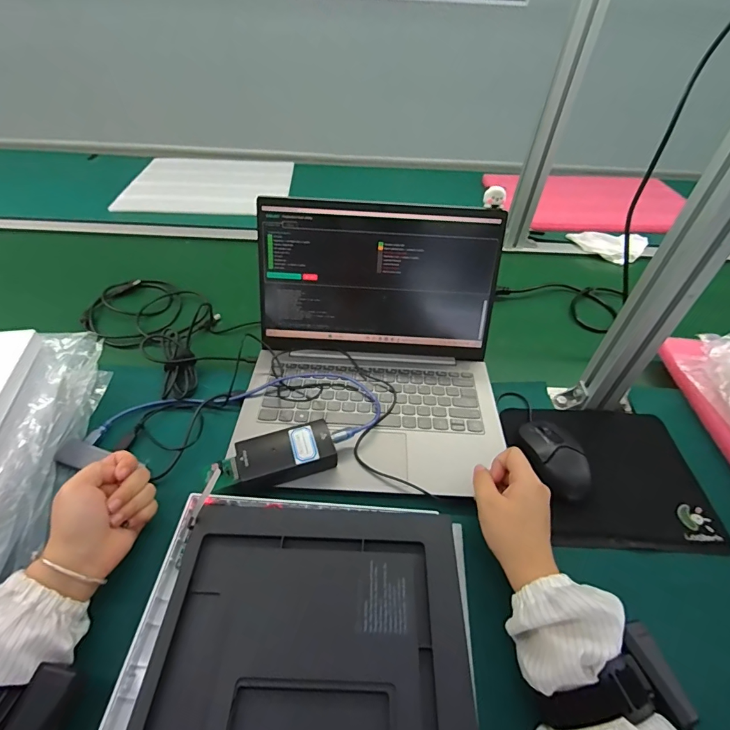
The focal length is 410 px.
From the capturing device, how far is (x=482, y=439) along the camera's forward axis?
1.645 feet

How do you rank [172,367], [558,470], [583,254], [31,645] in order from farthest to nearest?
[583,254] → [172,367] → [558,470] → [31,645]

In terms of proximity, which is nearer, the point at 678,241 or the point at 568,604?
the point at 568,604

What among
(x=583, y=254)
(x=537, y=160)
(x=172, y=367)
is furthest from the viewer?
(x=583, y=254)

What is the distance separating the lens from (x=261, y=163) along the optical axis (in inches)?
44.57

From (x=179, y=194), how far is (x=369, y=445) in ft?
2.777

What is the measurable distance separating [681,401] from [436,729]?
1.744ft

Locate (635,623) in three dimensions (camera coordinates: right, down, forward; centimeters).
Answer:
(23.3, 22.3, 35.5)

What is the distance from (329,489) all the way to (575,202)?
950mm

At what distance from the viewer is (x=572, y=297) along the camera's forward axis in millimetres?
762

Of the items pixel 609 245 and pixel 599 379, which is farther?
pixel 609 245

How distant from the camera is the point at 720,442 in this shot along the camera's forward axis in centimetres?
52.7

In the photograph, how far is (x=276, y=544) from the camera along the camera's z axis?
386 millimetres

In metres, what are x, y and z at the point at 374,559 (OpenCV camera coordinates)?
(0.009, 0.178, 0.378)

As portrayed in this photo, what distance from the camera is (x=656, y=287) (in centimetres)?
42.5

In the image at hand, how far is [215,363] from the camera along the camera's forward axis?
1.931 feet

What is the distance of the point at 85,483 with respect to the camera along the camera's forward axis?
0.373 meters

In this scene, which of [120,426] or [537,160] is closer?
[120,426]

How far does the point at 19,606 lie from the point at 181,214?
0.840 m

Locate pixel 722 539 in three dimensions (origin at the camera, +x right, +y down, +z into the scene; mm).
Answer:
(377, 184, 435)

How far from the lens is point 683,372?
23.03 inches

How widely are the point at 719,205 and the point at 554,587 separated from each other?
0.355 metres

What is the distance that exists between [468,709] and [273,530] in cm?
20.9
